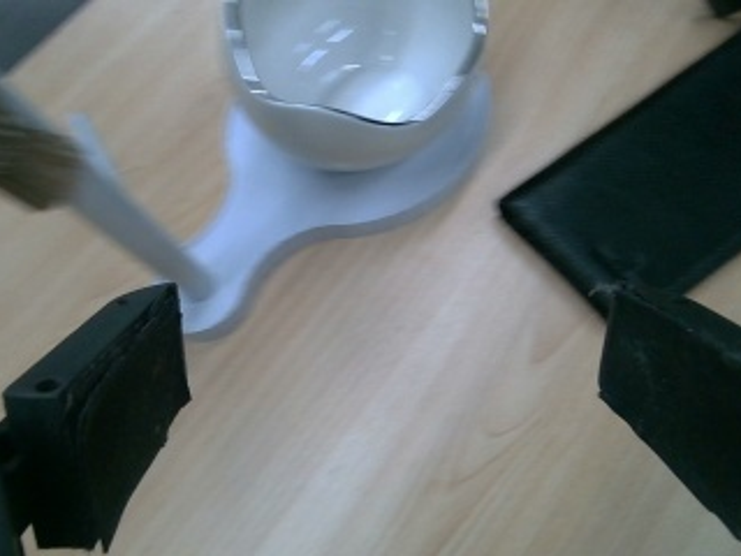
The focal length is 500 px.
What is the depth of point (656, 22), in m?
0.314
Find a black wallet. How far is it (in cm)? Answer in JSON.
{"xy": [668, 191], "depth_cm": 25.2}
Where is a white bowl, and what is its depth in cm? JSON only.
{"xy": [353, 68], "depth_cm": 32.2}
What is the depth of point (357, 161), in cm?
25.5
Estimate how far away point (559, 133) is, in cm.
29.6
